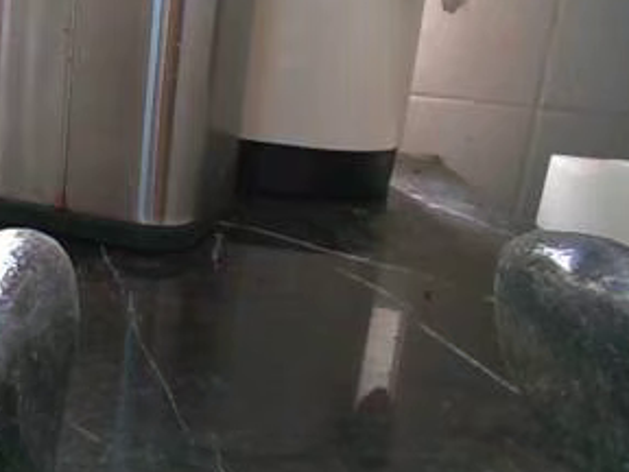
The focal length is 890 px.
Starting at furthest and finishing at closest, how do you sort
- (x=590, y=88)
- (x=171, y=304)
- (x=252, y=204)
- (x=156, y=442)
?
(x=590, y=88) → (x=252, y=204) → (x=171, y=304) → (x=156, y=442)

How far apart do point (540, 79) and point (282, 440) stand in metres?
0.501

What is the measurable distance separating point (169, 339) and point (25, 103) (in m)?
0.145

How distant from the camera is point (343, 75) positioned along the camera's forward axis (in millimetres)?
495

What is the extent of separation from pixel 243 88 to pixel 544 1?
30.0 cm

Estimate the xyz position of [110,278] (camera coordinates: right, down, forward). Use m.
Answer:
(-0.083, 0.017, 0.346)

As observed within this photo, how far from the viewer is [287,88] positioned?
48.8 centimetres

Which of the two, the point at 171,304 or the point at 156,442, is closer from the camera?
the point at 156,442

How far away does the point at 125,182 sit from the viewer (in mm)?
376

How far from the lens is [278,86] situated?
0.487 meters

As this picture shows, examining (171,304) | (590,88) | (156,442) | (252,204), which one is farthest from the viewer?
(590,88)

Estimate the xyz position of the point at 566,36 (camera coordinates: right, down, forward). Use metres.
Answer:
(0.185, -0.150, 0.674)

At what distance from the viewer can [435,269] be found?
41.2cm

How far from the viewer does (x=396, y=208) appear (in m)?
0.506

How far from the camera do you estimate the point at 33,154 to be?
1.242 ft

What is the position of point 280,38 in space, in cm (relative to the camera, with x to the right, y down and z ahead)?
(-2.0, -11.0, 48.1)

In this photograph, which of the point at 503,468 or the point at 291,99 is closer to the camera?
the point at 503,468

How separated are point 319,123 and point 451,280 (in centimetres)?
14.3

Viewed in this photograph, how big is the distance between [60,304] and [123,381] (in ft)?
0.597

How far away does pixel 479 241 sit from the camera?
46.4cm

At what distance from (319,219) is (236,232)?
0.186 ft

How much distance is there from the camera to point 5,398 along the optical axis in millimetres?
67

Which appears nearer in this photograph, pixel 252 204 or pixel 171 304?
pixel 171 304
